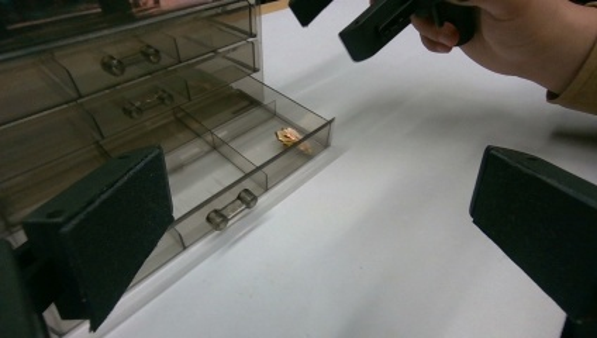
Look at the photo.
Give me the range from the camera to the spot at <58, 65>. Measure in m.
0.175
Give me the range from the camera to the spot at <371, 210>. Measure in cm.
22.6
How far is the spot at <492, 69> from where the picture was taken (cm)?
28.7
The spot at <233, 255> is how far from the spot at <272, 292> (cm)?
3.6
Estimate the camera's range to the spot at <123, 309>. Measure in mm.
167
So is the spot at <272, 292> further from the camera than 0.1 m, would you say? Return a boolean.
true
